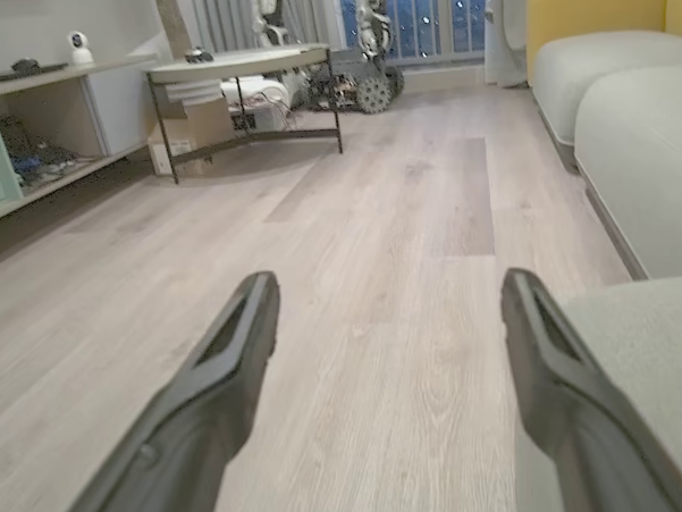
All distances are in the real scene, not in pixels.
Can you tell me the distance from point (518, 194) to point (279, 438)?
1104mm

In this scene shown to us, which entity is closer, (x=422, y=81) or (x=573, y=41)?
(x=573, y=41)

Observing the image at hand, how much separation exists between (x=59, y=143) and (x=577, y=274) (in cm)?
195.8

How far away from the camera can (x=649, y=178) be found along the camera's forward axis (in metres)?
0.94

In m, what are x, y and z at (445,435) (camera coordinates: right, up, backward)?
(0.158, -0.268, -0.867)

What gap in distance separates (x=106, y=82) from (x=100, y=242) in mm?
686

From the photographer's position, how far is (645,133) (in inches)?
39.93

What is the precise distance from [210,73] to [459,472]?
72.82 inches

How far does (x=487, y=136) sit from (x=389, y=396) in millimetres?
1658

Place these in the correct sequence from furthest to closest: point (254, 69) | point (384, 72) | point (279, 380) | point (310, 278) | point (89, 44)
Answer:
point (384, 72), point (89, 44), point (254, 69), point (310, 278), point (279, 380)

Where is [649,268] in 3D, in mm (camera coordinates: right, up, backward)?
(536, -24, -947)

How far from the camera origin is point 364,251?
1.50 meters

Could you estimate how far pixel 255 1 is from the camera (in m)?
3.19

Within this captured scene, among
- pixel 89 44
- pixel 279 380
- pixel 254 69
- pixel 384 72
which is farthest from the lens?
pixel 384 72

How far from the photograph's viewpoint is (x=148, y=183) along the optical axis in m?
2.43

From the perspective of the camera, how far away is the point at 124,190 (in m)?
2.41

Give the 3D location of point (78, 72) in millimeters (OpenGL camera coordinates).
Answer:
(-947, 665, -2054)

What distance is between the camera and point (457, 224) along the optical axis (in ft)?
5.09

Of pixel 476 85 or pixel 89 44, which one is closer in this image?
pixel 89 44

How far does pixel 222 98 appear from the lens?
250.5 centimetres

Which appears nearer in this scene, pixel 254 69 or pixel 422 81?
pixel 254 69

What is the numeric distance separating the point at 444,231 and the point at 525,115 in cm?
135.7

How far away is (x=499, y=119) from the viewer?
2576 millimetres
